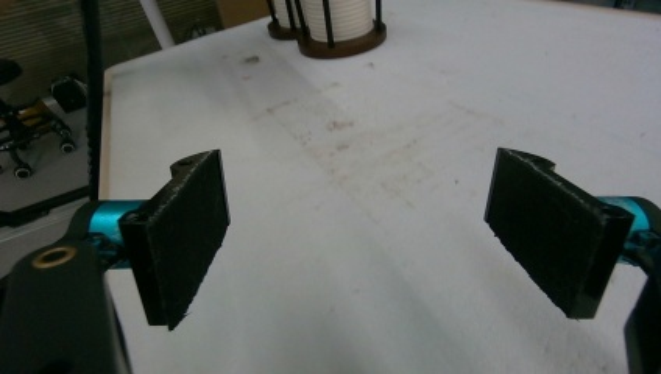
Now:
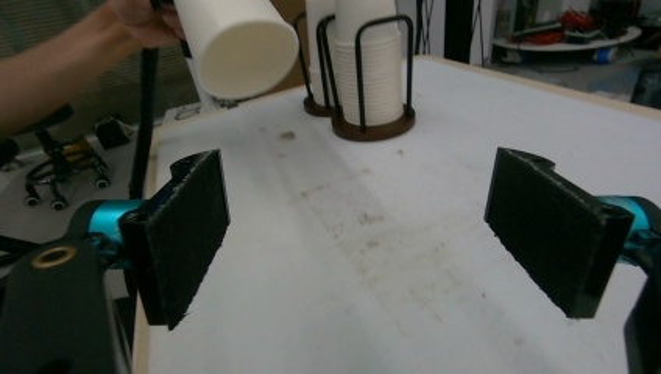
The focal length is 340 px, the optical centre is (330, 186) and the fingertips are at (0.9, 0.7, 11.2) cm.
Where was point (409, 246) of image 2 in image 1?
[380, 146]
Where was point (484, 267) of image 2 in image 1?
[457, 157]
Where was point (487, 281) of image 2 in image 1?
[460, 168]
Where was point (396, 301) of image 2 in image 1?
[367, 194]
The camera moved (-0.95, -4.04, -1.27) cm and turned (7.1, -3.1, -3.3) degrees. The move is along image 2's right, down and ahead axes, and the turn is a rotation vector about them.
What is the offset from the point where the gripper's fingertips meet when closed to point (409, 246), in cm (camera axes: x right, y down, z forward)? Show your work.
Match in image 1: (380, 146)
Lens distortion: small
Without the rotation = (380, 146) rotated by (-7.1, 3.1, 3.3) degrees = (400, 192)
Disparity in y = 192 - 246 = -54 px
Pixels from centre = 192 - 186 = 6 px
Depth = (focal length * move down - pixels from centre * move ahead) / disparity = (340 * (-4.04) - 6 * (-1.27)) / (-54) = (-1373.6 - (-7.62)) / (-54) = -1365.98 / (-54) = 25.3 cm
Right of the camera = (x - centre x) * depth / focal length = (409 - 330) * 25.3 / 340 = 5.9 cm
Down from the camera = (y - centre y) * depth / focal length = (246 - 186) * 25.3 / 340 = 4.5 cm
From the fingertips = (right, down, depth) - fingertips = (5.9, 4.5, 25.3) - (0.9, 0.7, 11.2) = (5.0, 3.8, 14.1) cm
Between the fingers? no
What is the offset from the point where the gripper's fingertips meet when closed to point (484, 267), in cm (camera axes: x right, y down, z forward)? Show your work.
Match in image 1: (457, 157)
Lens distortion: small
Without the rotation = (457, 157) rotated by (-7.1, 3.1, 3.3) degrees = (478, 207)
Disparity in y = 207 - 267 = -60 px
Pixels from centre = 207 - 186 = 21 px
Depth = (focal length * move down - pixels from centre * move ahead) / disparity = (340 * (-4.04) - 21 * (-1.27)) / (-60) = (-1373.6 - (-26.67)) / (-60) = -1346.93 / (-60) = 22.4 cm
Right of the camera = (x - centre x) * depth / focal length = (484 - 330) * 22.4 / 340 = 10.1 cm
Down from the camera = (y - centre y) * depth / focal length = (267 - 186) * 22.4 / 340 = 5.3 cm
From the fingertips = (right, down, depth) - fingertips = (10.1, 5.3, 22.4) - (0.9, 0.7, 11.2) = (9.2, 4.6, 11.2) cm
Between the fingers? no
